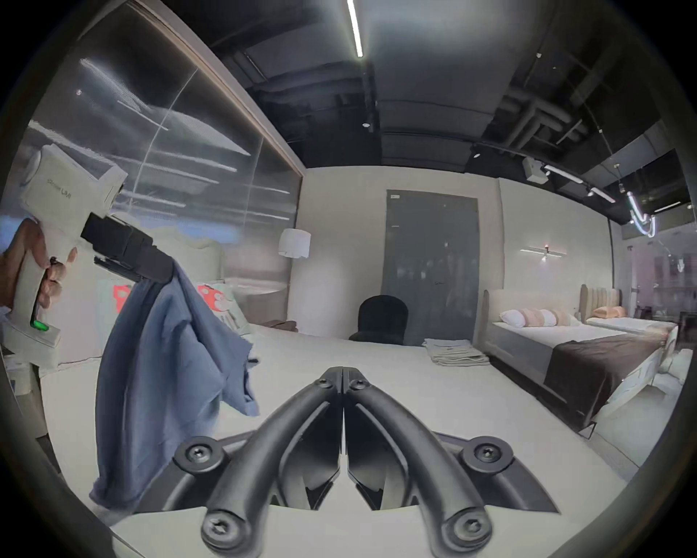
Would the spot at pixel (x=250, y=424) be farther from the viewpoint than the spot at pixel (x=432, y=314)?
no
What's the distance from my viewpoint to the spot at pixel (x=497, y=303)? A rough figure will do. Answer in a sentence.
The camera sees the spot at pixel (x=497, y=303) at a depth of 233 cm.
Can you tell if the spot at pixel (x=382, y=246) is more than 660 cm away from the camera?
no
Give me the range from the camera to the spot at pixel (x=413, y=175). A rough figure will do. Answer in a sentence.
The spot at pixel (x=413, y=175) has a depth from the camera of 279 cm.
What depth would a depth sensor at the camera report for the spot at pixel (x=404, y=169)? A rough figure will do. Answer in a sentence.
The range from the camera to the spot at pixel (x=404, y=169) is 281 cm.
